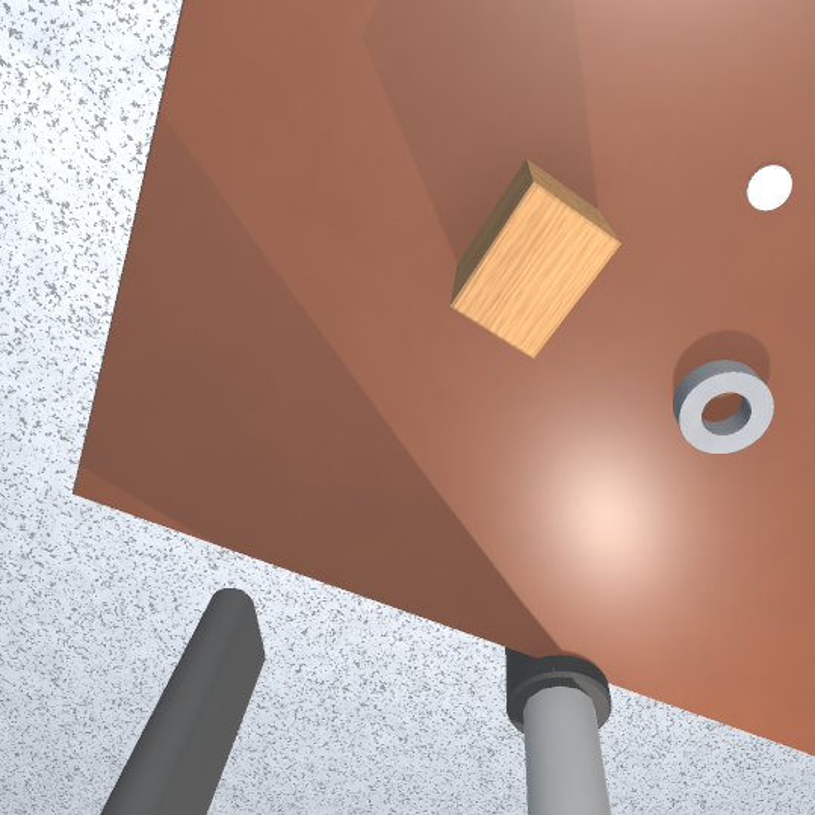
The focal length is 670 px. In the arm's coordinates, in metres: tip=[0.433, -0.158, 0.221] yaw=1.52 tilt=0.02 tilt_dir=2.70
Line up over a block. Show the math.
Block: pixel (531, 260)
Spot straight below the gripper: (513, 254)
Gap right in the picture ≈ 0.009 m
Gap up in the picture ≈ -0.004 m
Picture right, in the arm's axes = (cos(yaw), sin(yaw)) = (cos(1.52), sin(1.52)) = (0.051, 0.999)
Picture up, in the arm's axes = (-sin(yaw), cos(yaw)) = (-0.999, 0.051)
Move = gap right · picture right + gap up · picture up = 0.009 · (0.051, 0.999) + (-0.004) · (-0.999, 0.051) = (0.004, 0.009) m
Target = tip + move = (0.433, -0.158) + (0.004, 0.009) = (0.437, -0.149) m
Length of the move = √(0.004² + 0.009²) = 0.010 m
Already lined up (within 0.02 m)? 0.010 < 0.02, so yes
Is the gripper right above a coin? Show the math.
Coin: pixel (768, 188)
Spot straight below the gripper: (513, 254)
Gap right in the picture ≈ 0.148 m
Gap up in the picture ≈ 0.019 m
Picture right, in the arm's axes = (cos(yaw), sin(yaw)) = (cos(1.52), sin(1.52)) = (0.051, 0.999)
Picture up, in the arm's axes = (-sin(yaw), cos(yaw)) = (-0.999, 0.051)
Move = gap right · picture right + gap up · picture up = 0.148 · (0.051, 0.999) + 0.019 · (-0.999, 0.051) = (-0.011, 0.149) m
Target = tip + move = (0.433, -0.158) + (-0.011, 0.149) = (0.422, -0.009) m
Length of the move = √((-0.011)² + 0.149²) = 0.149 m
Lined up (within 0.02 m)? 0.149 ≥ 0.02, so no
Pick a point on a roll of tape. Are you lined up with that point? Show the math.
Roll of tape: pixel (734, 425)
Spot straight below the gripper: (513, 254)
Gap right in the picture ≈ 0.153 m
Gap up in the picture ≈ -0.133 m
Picture right, in the arm's axes = (cos(yaw), sin(yaw)) = (cos(1.52), sin(1.52)) = (0.051, 0.999)
Picture up, in the arm's axes = (-sin(yaw), cos(yaw)) = (-0.999, 0.051)
Move = gap right · picture right + gap up · picture up = 0.153 · (0.051, 0.999) + (-0.133) · (-0.999, 0.051) = (0.141, 0.146) m
Target = tip + move = (0.433, -0.158) + (0.141, 0.146) = (0.574, -0.012) m
Length of the move = √(0.141² + 0.146²) = 0.203 m
Lined up (within 0.02 m)? 0.203 ≥ 0.02, so no
